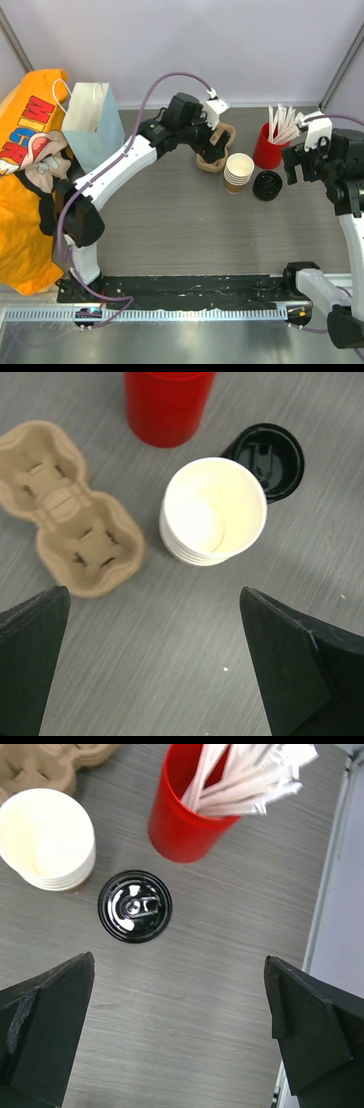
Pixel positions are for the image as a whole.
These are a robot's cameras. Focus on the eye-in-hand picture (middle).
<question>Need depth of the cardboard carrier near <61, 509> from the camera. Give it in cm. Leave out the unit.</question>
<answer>31.9</answer>
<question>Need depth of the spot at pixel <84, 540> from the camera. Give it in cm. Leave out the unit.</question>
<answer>35.9</answer>
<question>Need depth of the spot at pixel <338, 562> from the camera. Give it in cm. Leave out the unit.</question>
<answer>42.0</answer>
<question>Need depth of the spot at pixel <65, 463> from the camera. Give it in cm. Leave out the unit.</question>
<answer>34.4</answer>
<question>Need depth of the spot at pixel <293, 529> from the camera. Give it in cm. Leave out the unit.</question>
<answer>41.9</answer>
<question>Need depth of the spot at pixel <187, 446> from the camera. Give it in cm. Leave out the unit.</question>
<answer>41.7</answer>
